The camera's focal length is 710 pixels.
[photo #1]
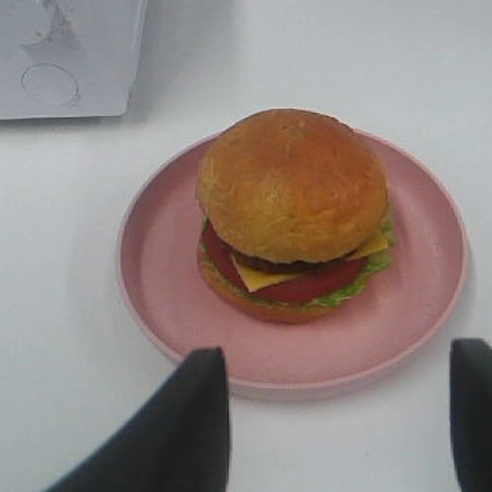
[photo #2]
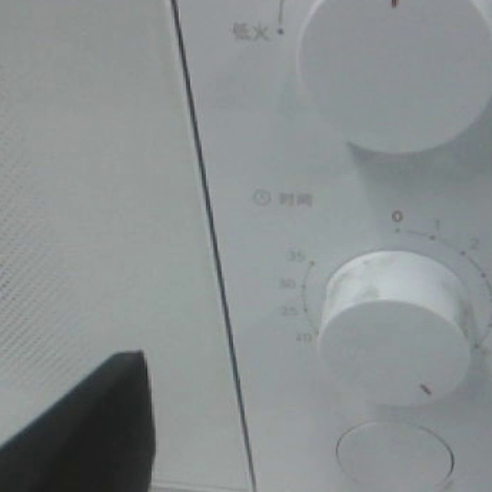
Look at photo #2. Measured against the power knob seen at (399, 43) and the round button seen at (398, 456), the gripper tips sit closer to the power knob.
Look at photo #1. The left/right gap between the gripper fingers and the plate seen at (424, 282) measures six centimetres right.
